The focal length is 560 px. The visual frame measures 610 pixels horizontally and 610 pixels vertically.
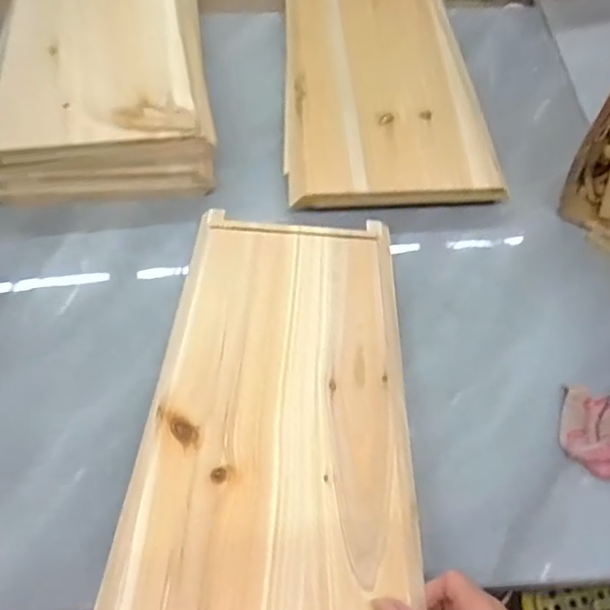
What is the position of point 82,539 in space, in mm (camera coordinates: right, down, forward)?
(-199, 210, 462)

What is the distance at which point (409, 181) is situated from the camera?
25.65 inches

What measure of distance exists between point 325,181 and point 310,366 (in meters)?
0.24

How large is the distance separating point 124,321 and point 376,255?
0.897 ft

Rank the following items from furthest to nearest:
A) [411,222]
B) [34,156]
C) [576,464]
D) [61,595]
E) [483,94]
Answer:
1. [483,94]
2. [411,222]
3. [34,156]
4. [576,464]
5. [61,595]

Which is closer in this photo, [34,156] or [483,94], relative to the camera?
[34,156]

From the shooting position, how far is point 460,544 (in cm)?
46.2

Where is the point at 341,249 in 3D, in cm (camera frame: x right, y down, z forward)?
(3.6, -5.1, 58.7)

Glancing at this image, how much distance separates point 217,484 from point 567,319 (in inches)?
16.02

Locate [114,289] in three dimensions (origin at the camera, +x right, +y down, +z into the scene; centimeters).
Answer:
(-20.9, -1.2, 61.0)

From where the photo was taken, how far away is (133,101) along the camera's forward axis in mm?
648

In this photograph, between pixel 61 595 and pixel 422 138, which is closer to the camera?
pixel 61 595

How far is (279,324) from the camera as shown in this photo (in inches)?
20.95

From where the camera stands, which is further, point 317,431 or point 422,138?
point 422,138

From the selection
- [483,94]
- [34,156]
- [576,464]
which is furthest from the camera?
[483,94]

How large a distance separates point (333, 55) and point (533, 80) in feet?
0.85

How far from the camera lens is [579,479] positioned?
0.50 metres

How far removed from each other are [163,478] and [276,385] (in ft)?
0.42

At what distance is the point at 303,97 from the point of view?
725 mm

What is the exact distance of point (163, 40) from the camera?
2.314 ft

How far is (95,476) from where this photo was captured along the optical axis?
49.0 centimetres

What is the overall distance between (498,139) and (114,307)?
50.5 cm

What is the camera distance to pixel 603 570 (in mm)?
455
